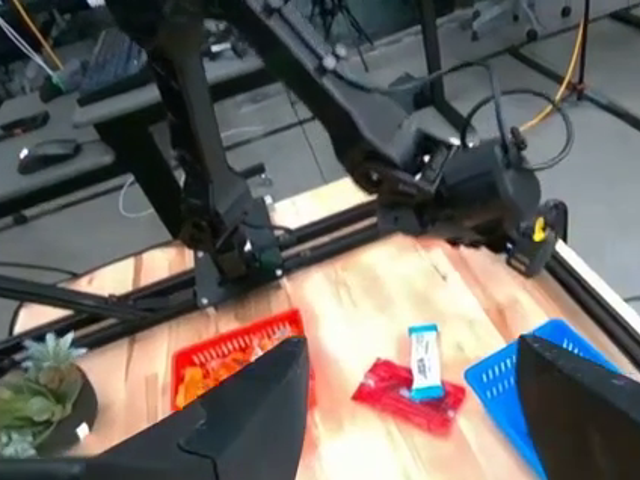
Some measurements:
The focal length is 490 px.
The lateral correction needed for the blue basket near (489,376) is to the right.
Aiming the end effector at the blue basket requires, in the camera image, a move down.
The along-axis distance from the fingertips to the blue basket works out to 12.5 in.
